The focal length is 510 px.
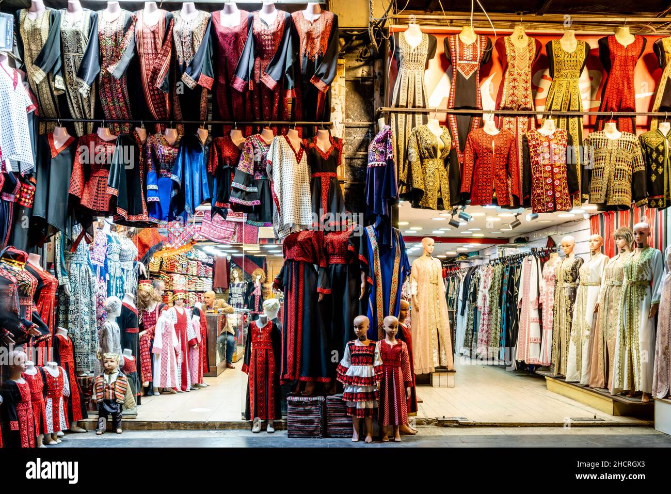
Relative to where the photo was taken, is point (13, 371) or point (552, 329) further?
point (552, 329)

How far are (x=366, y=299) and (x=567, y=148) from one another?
7.42 feet

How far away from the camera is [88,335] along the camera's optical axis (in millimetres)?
5121

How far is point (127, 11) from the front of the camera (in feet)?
14.3

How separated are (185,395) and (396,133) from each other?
11.2 ft

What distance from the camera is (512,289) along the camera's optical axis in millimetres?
7500

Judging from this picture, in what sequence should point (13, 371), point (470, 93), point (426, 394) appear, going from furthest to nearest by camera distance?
point (426, 394) → point (470, 93) → point (13, 371)

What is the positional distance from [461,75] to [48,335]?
424 centimetres

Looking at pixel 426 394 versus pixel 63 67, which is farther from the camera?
pixel 426 394

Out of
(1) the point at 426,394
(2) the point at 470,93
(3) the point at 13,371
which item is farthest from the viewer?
(1) the point at 426,394

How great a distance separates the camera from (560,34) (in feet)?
15.7

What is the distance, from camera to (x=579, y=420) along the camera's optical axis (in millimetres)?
4879

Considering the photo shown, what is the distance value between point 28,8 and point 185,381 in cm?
380

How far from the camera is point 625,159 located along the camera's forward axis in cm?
457

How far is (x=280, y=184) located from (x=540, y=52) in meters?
2.78

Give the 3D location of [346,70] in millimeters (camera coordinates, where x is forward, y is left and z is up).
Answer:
(5051, -109, 1739)

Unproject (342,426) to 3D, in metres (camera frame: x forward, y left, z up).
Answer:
(4.43, -0.06, -1.55)

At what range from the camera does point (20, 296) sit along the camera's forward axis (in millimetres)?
4086

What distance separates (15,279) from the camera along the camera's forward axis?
13.2ft

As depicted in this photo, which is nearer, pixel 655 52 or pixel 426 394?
pixel 655 52

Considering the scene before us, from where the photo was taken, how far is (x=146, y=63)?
420 cm

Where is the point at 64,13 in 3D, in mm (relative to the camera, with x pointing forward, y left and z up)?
(4211, 2227, 1920)
